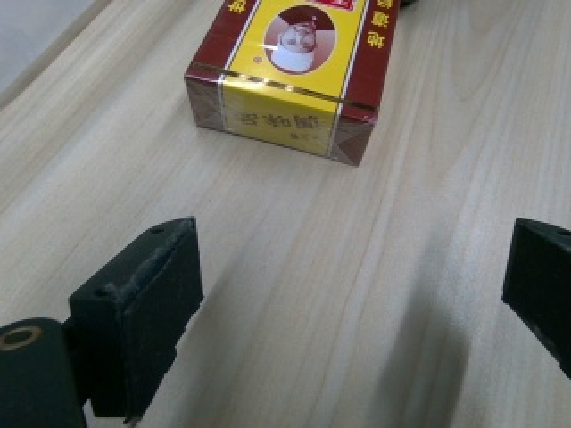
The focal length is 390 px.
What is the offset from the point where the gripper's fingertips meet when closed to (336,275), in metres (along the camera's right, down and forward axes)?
(-0.005, 0.012, 0.005)

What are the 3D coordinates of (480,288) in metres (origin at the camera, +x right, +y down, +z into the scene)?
(0.061, 0.023, 0.116)

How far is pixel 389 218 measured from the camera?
0.412 ft

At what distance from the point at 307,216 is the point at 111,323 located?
0.073 m

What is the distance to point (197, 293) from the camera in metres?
0.095

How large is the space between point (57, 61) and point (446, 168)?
0.482 feet

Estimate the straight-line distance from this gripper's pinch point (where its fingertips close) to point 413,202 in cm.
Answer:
3.1

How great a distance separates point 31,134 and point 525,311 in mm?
155

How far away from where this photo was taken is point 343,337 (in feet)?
0.357

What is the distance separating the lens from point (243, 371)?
0.104 m

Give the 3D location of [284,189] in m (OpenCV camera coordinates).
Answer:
(0.000, -0.008, 0.129)

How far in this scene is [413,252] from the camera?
0.121 metres

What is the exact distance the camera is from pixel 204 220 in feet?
0.403

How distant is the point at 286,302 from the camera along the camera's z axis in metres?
0.113

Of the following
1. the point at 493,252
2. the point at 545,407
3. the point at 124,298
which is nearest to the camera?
the point at 124,298

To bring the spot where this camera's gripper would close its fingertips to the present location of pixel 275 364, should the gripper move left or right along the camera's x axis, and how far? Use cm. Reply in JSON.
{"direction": "left", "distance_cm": 2.3}

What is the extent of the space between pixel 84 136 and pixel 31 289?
0.171 feet

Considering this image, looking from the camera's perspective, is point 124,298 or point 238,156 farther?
point 238,156

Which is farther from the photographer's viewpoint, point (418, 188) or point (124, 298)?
point (418, 188)

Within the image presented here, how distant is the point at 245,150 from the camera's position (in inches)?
5.30

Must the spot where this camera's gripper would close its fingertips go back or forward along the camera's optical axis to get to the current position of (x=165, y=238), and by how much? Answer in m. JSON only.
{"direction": "back", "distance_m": 0.029}

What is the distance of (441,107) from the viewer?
147 mm

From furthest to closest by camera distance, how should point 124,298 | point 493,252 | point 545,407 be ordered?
point 493,252, point 545,407, point 124,298

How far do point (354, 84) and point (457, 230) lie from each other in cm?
5.9

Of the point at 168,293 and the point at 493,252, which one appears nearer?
the point at 168,293

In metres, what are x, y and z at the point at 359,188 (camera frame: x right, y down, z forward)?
(0.025, -0.009, 0.130)

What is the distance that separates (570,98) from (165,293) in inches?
6.94
